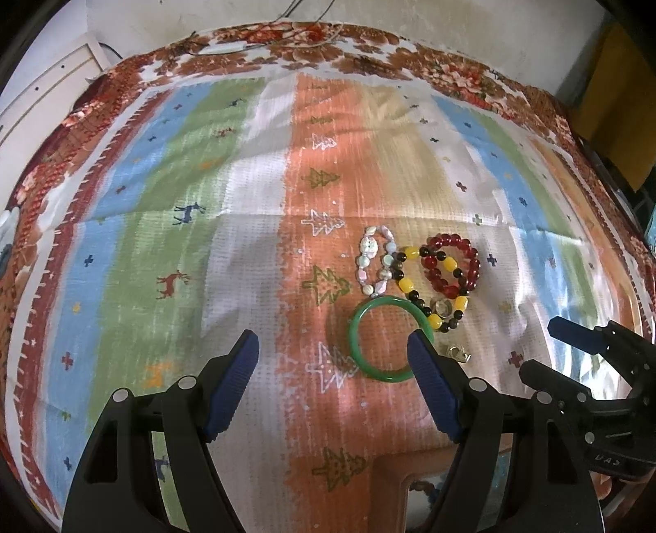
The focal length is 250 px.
please estimate depth for point (x=260, y=82)
Tell me briefly. -> 15.4 inches.
distance camera point (x=392, y=470)
Tell me briefly. -> Depth: 4.8 inches.
Could you check which is nearer to the camera, point (x=530, y=207) or point (x=361, y=254)? Answer in a sentence. -> Point (x=361, y=254) is nearer the lens.
In three-dimensional space, how far apart are point (x=392, y=470) and point (x=530, y=207)? Tell me briefly. -> About 16.8 inches, straight-line.
Given point (x=365, y=91) and point (x=234, y=424), return the one closer to the camera. Tell me briefly. -> Point (x=234, y=424), it seems.
How far from the camera would you say point (x=184, y=129) is? Tell me briefly. -> Looks like 11.9 inches.
